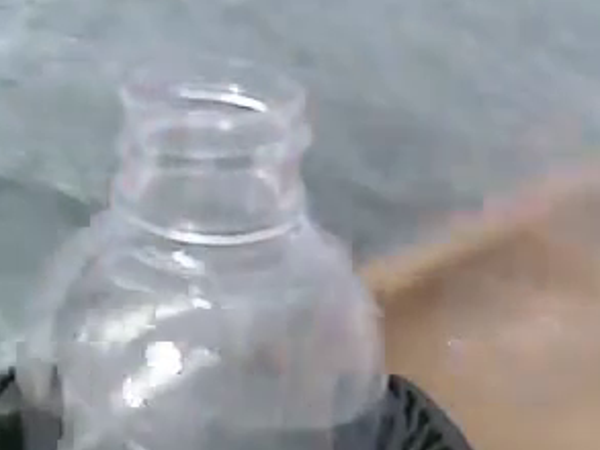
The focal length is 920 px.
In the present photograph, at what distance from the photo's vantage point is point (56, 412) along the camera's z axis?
0.122 meters

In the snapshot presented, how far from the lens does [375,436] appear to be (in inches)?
4.86

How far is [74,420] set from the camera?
122mm

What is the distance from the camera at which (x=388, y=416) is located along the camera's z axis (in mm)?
122

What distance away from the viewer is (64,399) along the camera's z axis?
12.3 cm
